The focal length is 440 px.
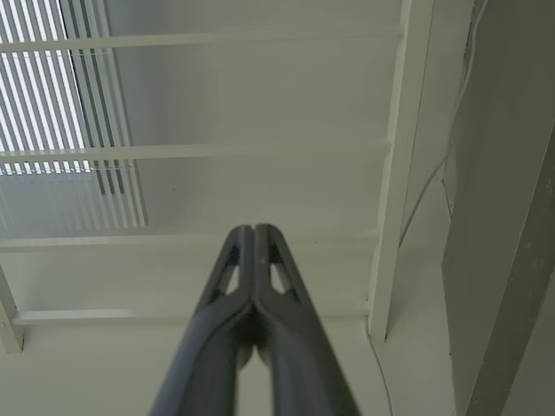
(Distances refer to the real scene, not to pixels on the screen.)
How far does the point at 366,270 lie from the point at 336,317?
0.13 metres

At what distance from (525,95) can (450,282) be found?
44.5 cm

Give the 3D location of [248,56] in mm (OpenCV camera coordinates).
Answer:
(-63, -327, 929)

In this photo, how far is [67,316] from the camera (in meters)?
0.95

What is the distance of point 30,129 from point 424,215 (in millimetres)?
902

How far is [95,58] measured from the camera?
78.5cm

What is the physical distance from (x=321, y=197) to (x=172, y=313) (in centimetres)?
44.5

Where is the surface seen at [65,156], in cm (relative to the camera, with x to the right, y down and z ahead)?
(-39.0, -9.5, 76.8)

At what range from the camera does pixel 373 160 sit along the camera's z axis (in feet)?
3.39

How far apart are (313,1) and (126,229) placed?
672 millimetres

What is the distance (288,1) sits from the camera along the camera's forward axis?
0.89 metres

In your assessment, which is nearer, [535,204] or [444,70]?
[535,204]

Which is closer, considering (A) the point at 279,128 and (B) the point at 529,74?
(B) the point at 529,74

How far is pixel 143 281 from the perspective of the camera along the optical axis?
3.291ft

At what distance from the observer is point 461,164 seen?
3.012ft

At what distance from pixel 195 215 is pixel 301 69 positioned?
430mm

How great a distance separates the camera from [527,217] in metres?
0.70

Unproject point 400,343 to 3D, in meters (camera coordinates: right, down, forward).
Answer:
(0.273, 0.302, 0.991)

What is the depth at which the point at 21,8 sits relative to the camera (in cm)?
72.8

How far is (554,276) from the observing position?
74.9 centimetres

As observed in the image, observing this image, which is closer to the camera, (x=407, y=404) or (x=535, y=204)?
(x=535, y=204)
